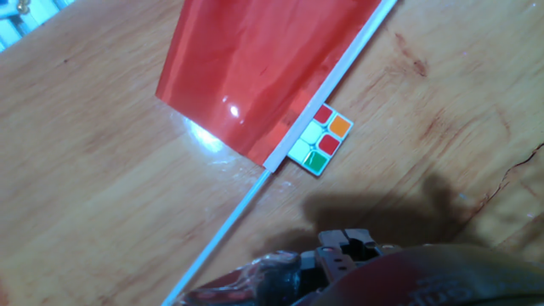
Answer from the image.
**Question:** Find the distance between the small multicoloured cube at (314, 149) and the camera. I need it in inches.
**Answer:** Close to 12.8 in.

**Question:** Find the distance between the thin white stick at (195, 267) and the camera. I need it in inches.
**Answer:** Close to 14.8 in.

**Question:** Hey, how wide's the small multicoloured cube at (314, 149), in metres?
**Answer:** It measures about 0.032 m.

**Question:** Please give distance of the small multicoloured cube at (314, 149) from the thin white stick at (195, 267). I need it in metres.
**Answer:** Approximately 0.168 m.

